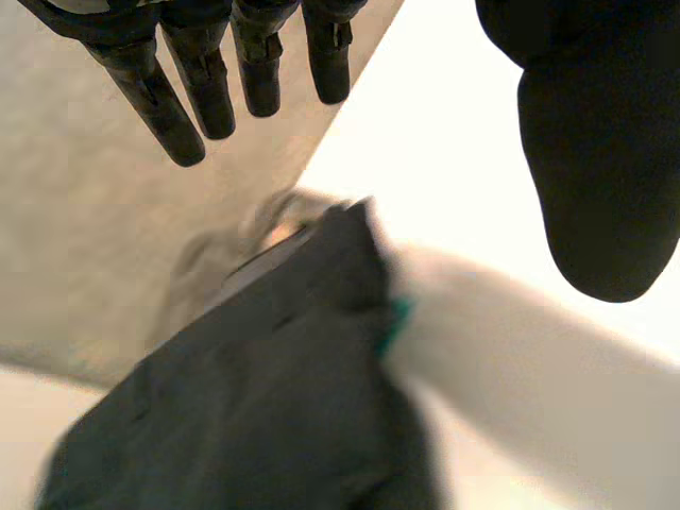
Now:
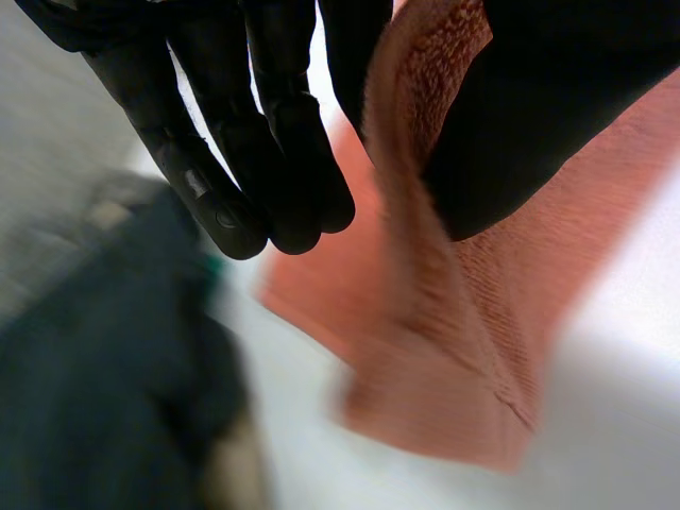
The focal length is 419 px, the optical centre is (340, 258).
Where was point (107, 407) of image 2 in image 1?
[277, 492]
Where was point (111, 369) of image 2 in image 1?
[283, 438]
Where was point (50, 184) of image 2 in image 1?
[222, 200]
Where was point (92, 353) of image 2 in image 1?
[263, 411]
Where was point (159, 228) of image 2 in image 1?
[342, 259]
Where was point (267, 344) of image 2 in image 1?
[469, 428]
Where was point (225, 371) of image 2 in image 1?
[415, 458]
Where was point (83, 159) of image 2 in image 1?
[254, 177]
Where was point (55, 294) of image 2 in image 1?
[224, 323]
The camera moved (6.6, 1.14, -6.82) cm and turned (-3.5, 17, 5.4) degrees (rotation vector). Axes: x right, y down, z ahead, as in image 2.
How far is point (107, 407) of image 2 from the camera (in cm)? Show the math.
In image 1: (277, 492)
Lens distortion: small
With the camera's turn undone = (277, 492) rotated by (3.5, -17, -5.4) degrees = (168, 489)
Parallax in y = 489 - 407 = 82 px
Pixels from centre = 489 - 258 = 231 px
Depth = (focal length * move down - pixels from centre * move ahead) / parallax = (419 * 1.14 - 231 * (-6.82)) / 82 = (477.66 - (-1575.42)) / 82 = 2053.08 / 82 = 25.0 cm
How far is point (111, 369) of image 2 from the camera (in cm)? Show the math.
In image 1: (283, 438)
Lens distortion: small
With the camera's turn undone = (283, 438) rotated by (3.5, -17, -5.4) degrees = (168, 433)
Parallax in y = 433 - 369 = 64 px
Pixels from centre = 433 - 258 = 175 px
Depth = (focal length * move down - pixels from centre * move ahead) / parallax = (419 * 1.14 - 175 * (-6.82)) / 64 = (477.66 - (-1193.5)) / 64 = 1671.16 / 64 = 26.1 cm
